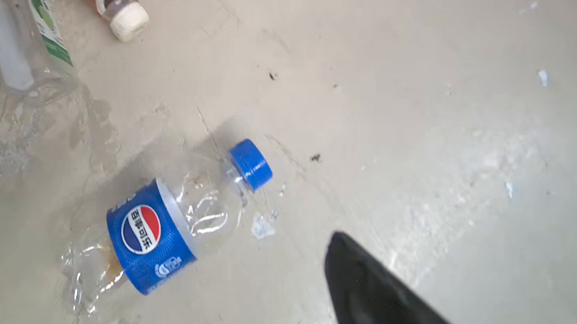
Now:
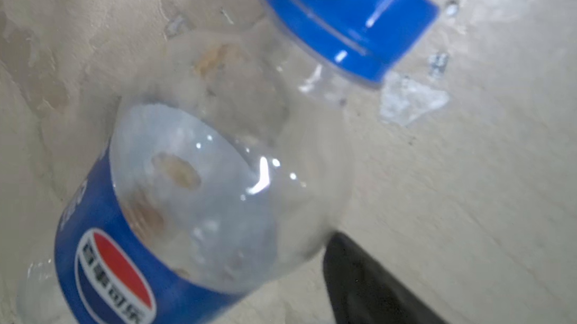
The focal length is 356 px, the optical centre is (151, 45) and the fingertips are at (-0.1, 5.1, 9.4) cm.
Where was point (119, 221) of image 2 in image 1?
[159, 202]
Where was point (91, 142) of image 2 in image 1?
[112, 198]
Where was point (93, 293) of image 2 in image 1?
[131, 232]
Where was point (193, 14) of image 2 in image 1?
[193, 154]
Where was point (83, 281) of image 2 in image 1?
[127, 227]
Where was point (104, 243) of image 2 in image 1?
[147, 210]
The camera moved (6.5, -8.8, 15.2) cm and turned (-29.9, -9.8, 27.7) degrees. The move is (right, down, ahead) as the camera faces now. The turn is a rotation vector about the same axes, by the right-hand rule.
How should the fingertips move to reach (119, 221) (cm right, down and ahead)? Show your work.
Same point in image 1: (159, 202)
Lens distortion: small
Without the rotation = (159, 202) rotated by (29.9, 9.8, -27.7) degrees = (243, -20)
Disparity in y = -20 - 221 = -241 px
Pixels from centre = -20 - 45 = -65 px
Depth = (focal length · move down - pixels from centre · move ahead) / disparity = (356 · (-8.8) - (-65) · 15.2) / (-241) = (-3132.8 - (-988)) / (-241) = -2144.8 / (-241) = 8.9 cm
Right of the camera ≈ -0.8 cm
Down from the camera ≈ 4.1 cm
From the fingertips = (right, down, depth) - fingertips = (-0.8, 4.1, 8.9) - (-0.1, 5.1, 9.4) = (-0.7, -1.0, -0.5) cm
Between the fingers? maybe
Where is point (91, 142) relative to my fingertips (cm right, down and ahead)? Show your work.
Same point in image 1: (112, 198)
Lens distortion: small
Without the rotation = (112, 198) rotated by (29.9, 9.8, -27.7) degrees = (200, -4)
Disparity in y = -4 - 142 = -146 px
Pixels from centre = -4 - 45 = -49 px
Depth = (focal length · move down - pixels from centre · move ahead) / disparity = (356 · (-8.8) - (-49) · 15.2) / (-146) = (-3132.8 - (-744.8)) / (-146) = -2388 / (-146) = 16.4 cm
Right of the camera ≈ -2.8 cm
Down from the camera ≈ 4.2 cm
From the fingertips = (right, down, depth) - fingertips = (-2.8, 4.2, 16.4) - (-0.1, 5.1, 9.4) = (-2.7, -0.9, 7.0) cm
Between the fingers? no
